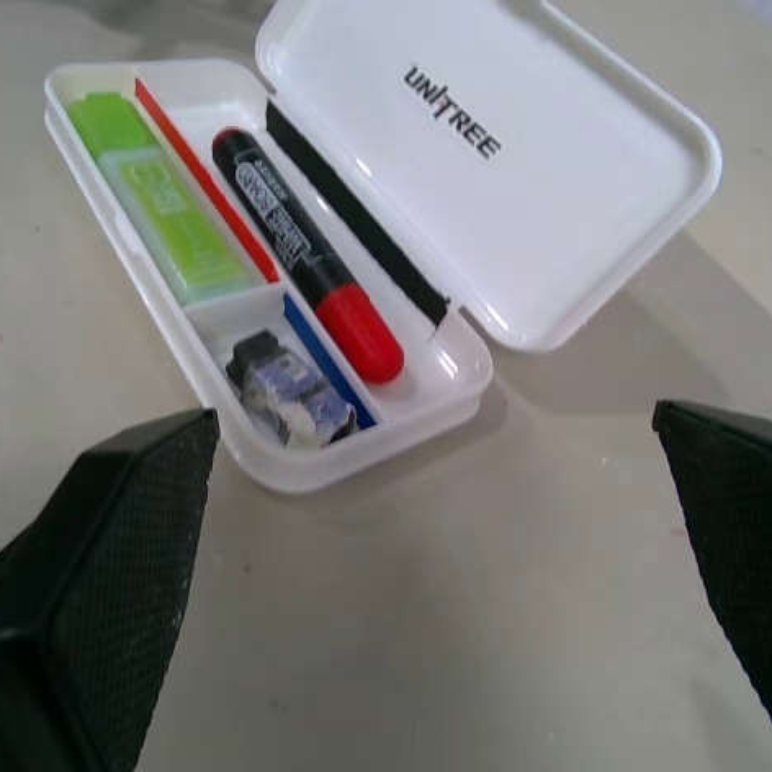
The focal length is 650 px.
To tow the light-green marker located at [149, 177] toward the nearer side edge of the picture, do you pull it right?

no

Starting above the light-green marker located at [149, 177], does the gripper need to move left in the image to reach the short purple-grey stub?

no

